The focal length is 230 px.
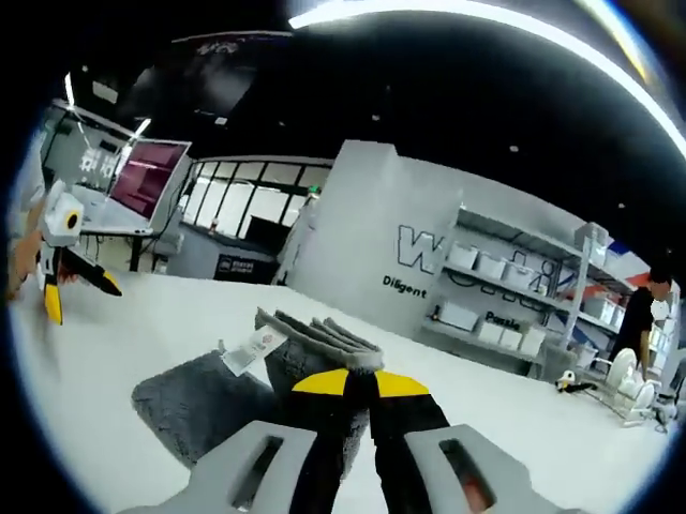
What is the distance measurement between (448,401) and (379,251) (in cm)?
231.8

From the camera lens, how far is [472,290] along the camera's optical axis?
229.5 centimetres

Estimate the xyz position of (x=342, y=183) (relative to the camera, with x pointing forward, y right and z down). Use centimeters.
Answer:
(281.5, -15.5, -110.0)

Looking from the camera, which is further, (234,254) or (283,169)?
(283,169)

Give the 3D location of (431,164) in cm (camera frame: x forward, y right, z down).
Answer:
(261.4, 100.1, -134.9)

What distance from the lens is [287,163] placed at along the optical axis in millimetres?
3828

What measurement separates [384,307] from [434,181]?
5.518 ft

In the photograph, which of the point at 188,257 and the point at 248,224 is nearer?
the point at 188,257

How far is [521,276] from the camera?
176.3 centimetres

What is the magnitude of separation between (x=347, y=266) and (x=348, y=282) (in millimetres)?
194

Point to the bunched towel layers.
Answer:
(322, 337)

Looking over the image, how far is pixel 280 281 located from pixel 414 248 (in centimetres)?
161.8

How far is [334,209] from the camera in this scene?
9.222ft

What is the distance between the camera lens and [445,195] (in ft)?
8.268

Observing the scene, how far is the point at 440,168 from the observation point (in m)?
2.573

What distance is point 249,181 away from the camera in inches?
160.51

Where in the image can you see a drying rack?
(627, 386)

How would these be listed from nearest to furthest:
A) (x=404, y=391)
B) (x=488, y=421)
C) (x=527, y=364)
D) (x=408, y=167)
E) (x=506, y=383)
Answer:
(x=404, y=391) → (x=488, y=421) → (x=506, y=383) → (x=527, y=364) → (x=408, y=167)

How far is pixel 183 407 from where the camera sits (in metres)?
0.154
